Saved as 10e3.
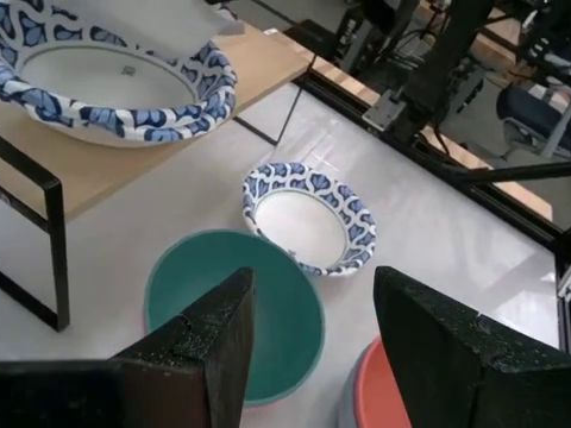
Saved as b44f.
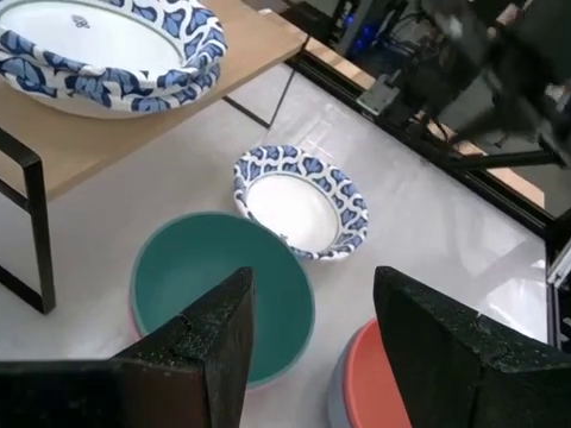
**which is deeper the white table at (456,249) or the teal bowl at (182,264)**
white table

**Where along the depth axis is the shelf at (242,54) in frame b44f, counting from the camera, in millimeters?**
417

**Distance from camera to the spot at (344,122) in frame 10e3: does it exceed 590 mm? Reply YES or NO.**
YES

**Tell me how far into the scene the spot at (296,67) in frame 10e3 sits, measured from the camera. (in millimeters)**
491

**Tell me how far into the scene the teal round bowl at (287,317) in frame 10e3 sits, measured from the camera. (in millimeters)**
351

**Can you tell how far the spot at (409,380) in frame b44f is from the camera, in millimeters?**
85

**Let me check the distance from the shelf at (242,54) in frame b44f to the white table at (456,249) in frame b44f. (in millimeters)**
428

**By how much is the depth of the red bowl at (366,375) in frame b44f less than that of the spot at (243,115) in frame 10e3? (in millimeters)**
294

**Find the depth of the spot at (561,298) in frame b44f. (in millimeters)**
690

